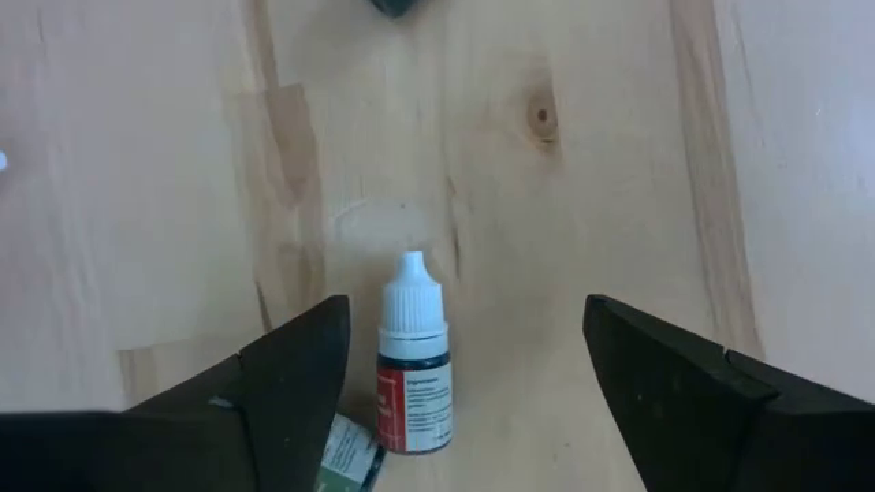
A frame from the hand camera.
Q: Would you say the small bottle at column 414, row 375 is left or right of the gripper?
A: Left
